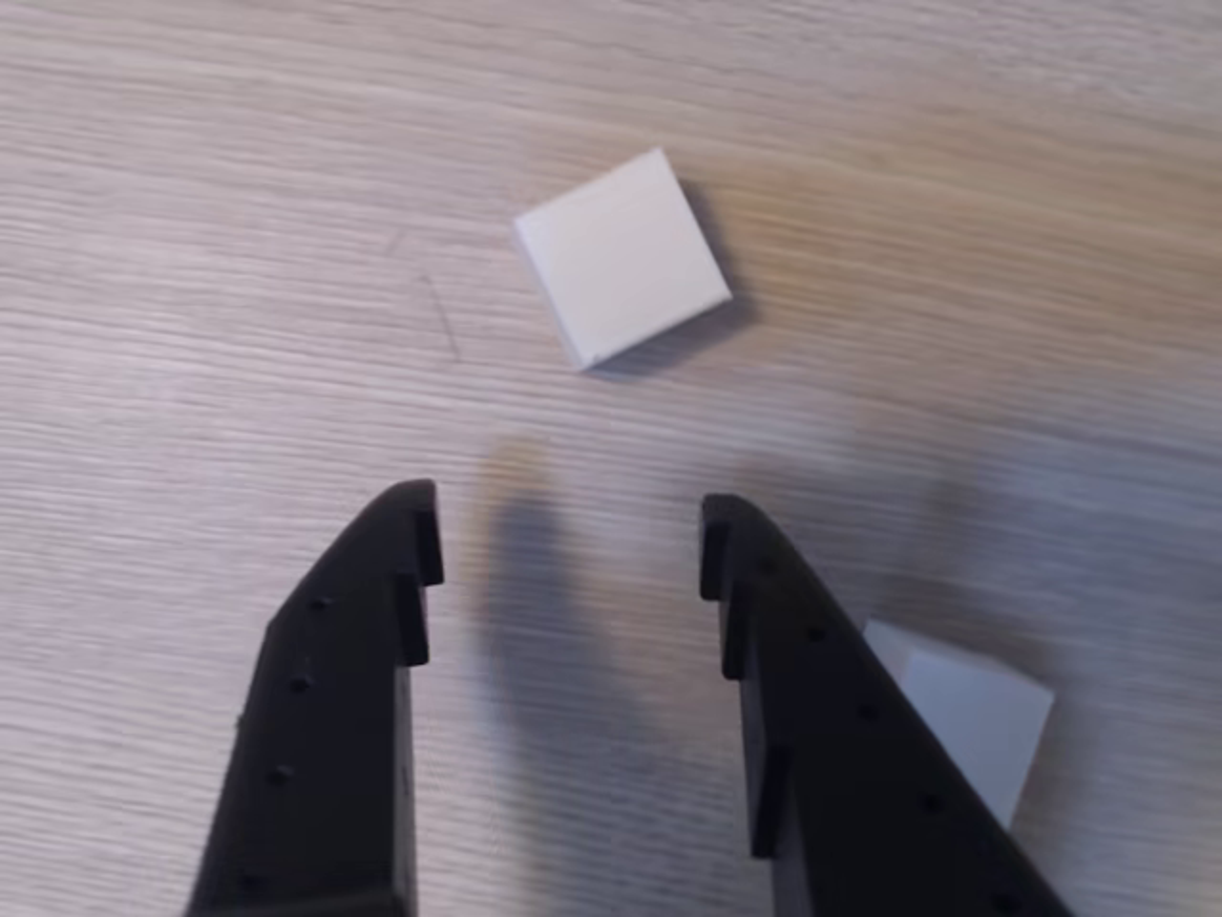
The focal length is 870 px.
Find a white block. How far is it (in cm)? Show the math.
Position in the image: (617, 249)
Opposite edges: (583, 186), (655, 334)
Size in the image = √((655 - 583)² + (334 - 186)²) = 165 px
True size ≈ 2.7 cm
Depth = focal length · true size / size in the image = 870 · 2.7 / 165 = 14.2 cm
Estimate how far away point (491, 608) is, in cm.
15.0
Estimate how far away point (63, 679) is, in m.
0.143
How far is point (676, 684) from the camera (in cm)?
15.2
